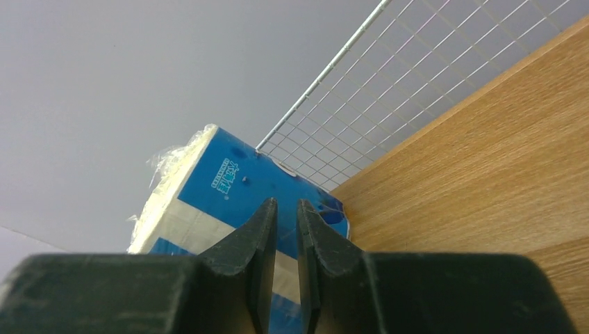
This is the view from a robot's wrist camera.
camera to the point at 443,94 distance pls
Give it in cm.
~16.5cm

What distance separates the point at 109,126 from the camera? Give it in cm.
~39.5cm

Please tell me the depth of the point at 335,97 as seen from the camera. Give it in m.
~0.186m

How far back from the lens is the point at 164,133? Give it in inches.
~15.2in

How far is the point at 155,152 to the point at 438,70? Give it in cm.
~36.9cm

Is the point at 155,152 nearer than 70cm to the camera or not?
yes

